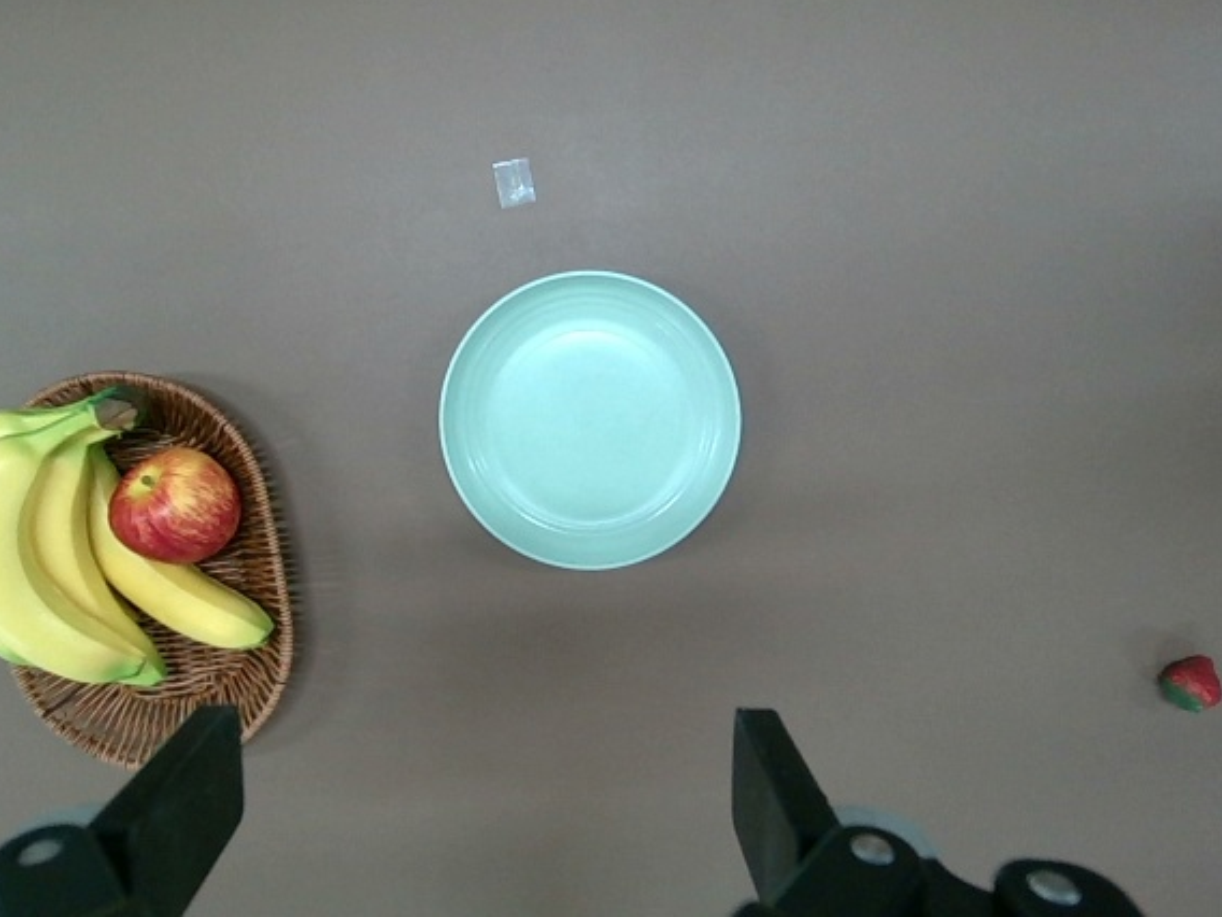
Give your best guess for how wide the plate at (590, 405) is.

Probably around 19.7 centimeters.

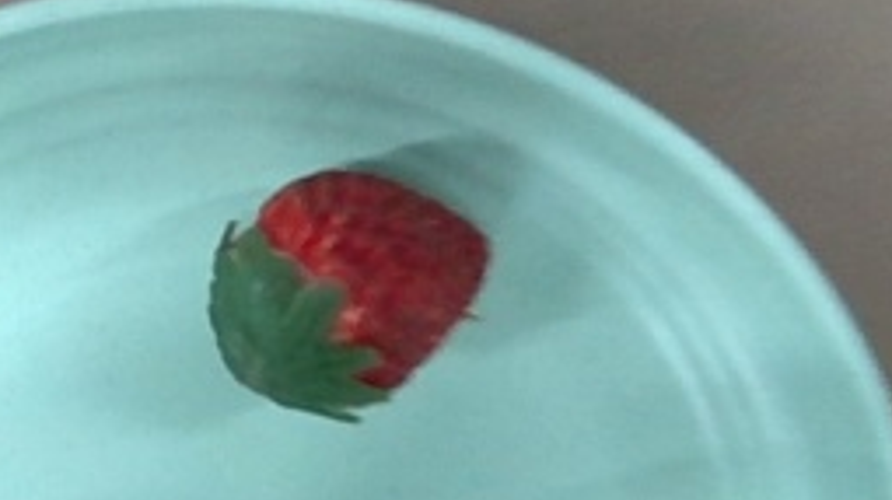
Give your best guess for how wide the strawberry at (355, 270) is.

Probably around 3.0 centimeters.

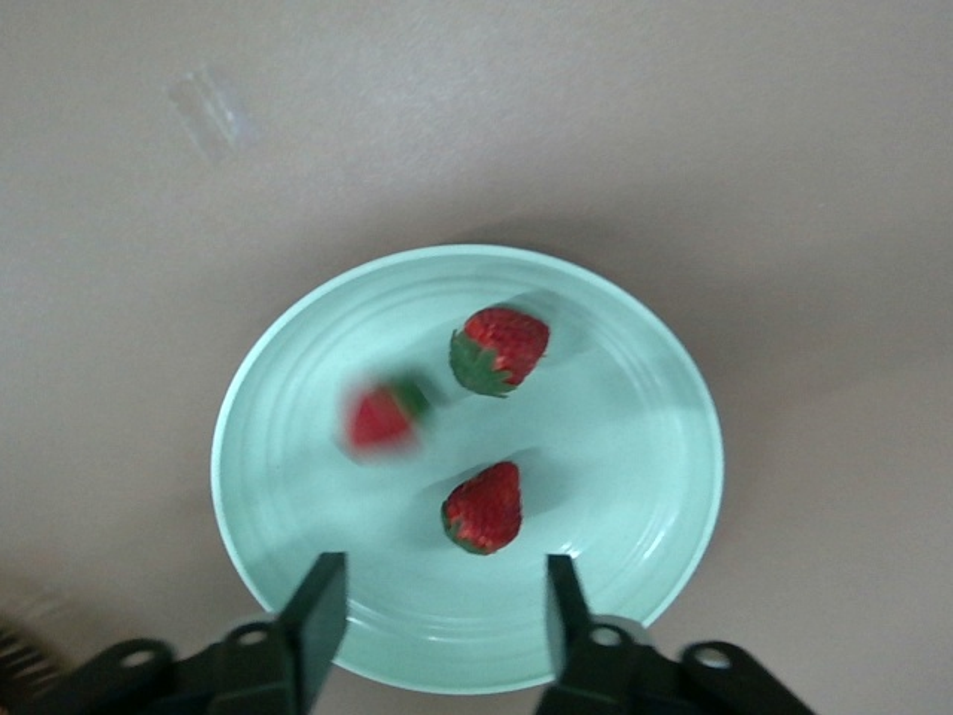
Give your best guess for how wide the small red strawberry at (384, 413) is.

Probably around 3.3 centimeters.

